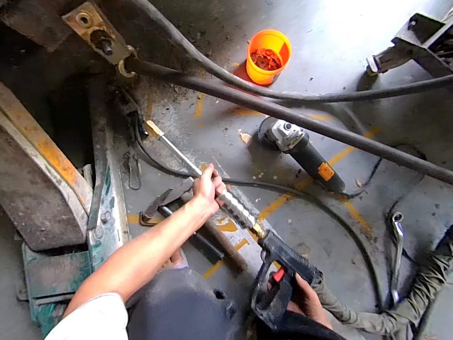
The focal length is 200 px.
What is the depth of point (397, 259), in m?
0.546
